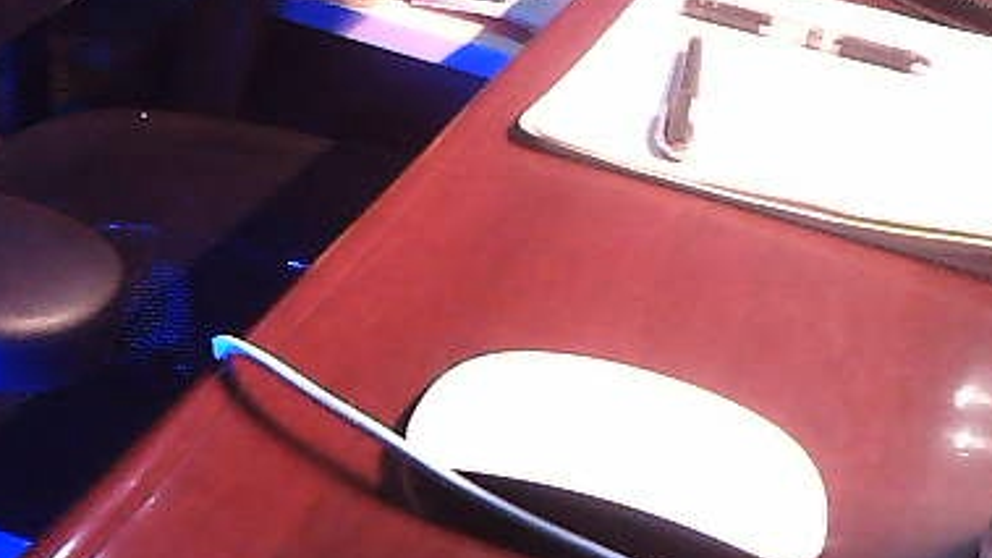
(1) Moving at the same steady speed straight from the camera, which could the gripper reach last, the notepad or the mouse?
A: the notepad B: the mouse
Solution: A
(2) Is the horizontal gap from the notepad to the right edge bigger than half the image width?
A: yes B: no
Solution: B
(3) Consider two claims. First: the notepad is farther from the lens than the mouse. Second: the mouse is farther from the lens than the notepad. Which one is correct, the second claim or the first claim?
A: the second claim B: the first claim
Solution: B
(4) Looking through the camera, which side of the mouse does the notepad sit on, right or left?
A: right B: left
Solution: A
